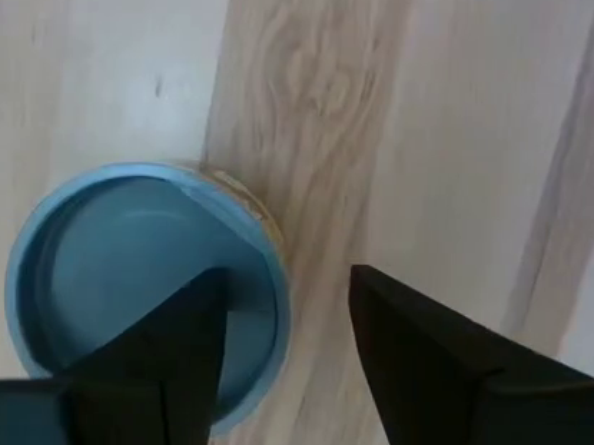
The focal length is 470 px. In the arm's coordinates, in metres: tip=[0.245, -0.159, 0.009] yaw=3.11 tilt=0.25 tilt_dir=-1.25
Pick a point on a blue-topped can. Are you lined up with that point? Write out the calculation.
Blue-topped can: pixel (146, 281)
Going straight down, the gripper lands at: (283, 287)
Offset right in the picture: about -0.032 m
Offset up in the picture: about 0.002 m
Picture right, in the arm's axes = (cos(yaw), sin(yaw)) = (cos(3.11), sin(3.11)) = (-1.000, 0.032)
Picture up, in the arm's axes = (-sin(yaw), cos(yaw)) = (-0.032, -1.000)
Move = offset right * picture right + offset up * picture up = -0.032 * (-1.000, 0.032) + 0.002 * (-0.032, -1.000) = (0.032, -0.003) m
Goal = tip + move = (0.245, -0.159) + (0.032, -0.003) = (0.277, -0.162) m
Distance to move = sqrt(0.032^2 + (-0.003)^2) = 0.032 m
Lined up (within 0.02 m)? 0.032 >= 0.02, so no
